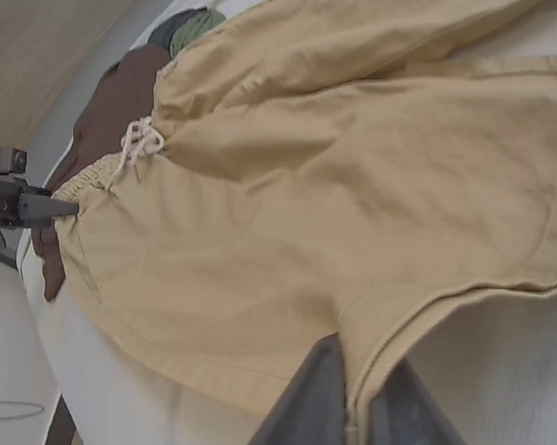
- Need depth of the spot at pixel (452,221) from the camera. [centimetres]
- The camera is 14.8 cm from the spot at pixel (452,221).
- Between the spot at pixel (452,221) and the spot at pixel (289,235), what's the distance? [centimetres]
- Straight line: 9.3 cm.
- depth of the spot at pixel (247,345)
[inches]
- 7.6 in.
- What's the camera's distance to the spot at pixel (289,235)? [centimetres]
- About 20.8 cm from the camera.
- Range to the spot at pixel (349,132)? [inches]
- Looks like 8.1 in.
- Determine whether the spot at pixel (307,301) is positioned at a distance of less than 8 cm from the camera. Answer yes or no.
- no
